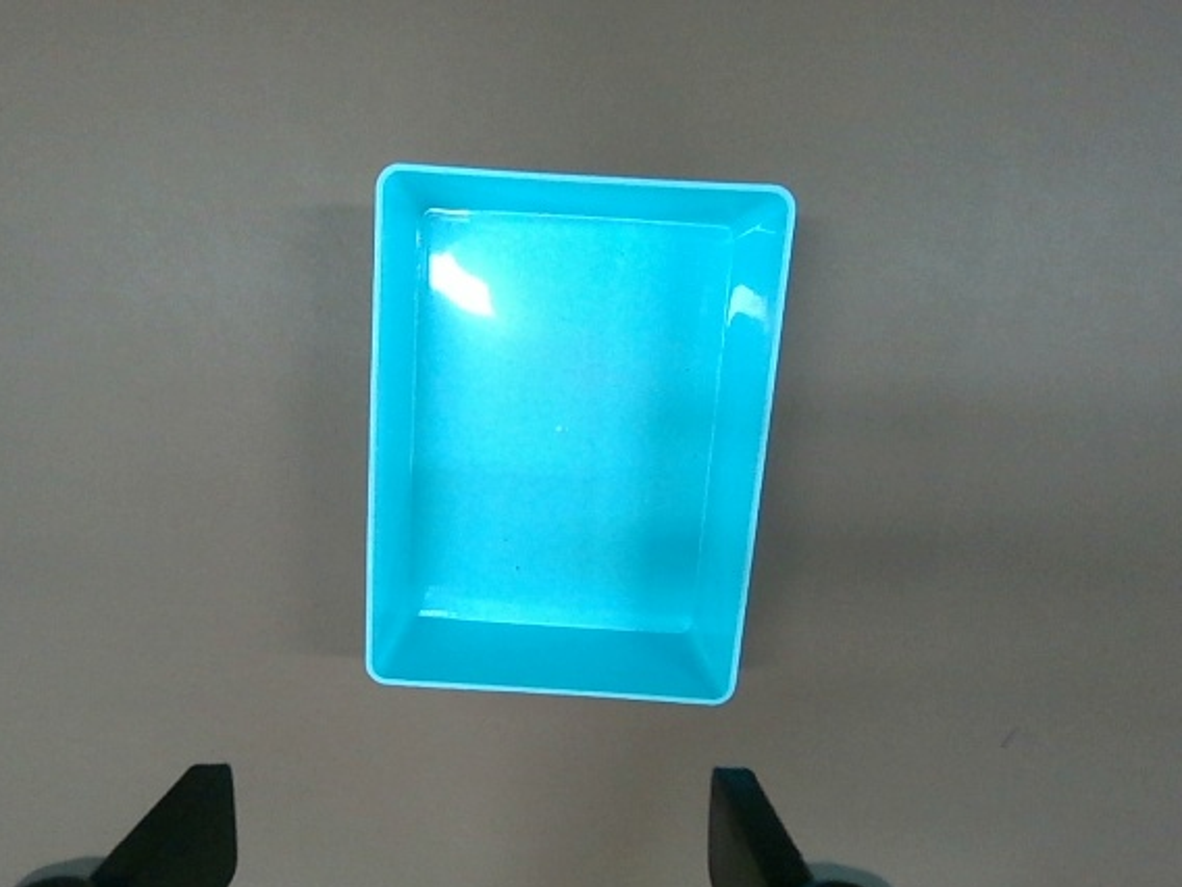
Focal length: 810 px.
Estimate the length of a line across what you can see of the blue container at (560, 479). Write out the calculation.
True size ≈ 32.1 cm
Edge pixels: (558, 694), (587, 177)
Size in pixels = √((587 − 558)² + (694 − 177)²) = 518 px
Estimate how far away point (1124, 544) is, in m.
0.602
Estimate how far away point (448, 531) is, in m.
0.609
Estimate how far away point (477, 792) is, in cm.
65.2
